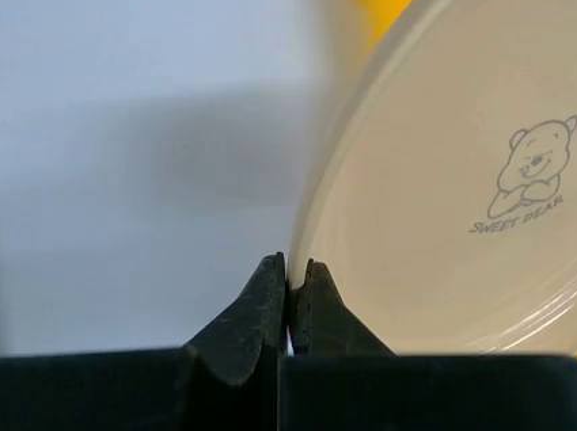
**Question:** Depth estimate for the point at (428,296), please. Give it in inches.
**Answer:** 7.0 in, roughly.

**Question:** Find the distance between the point at (101,99) and the camera. Give it in inches.
**Answer:** Depth: 14.7 in.

**Question:** The point at (101,99) to the point at (542,308), how far, in inches?
**Answer:** 12.1 in

**Question:** Quick one: the point at (270,72) nearer the lens than the point at (364,183)? Yes or no?
**Answer:** No

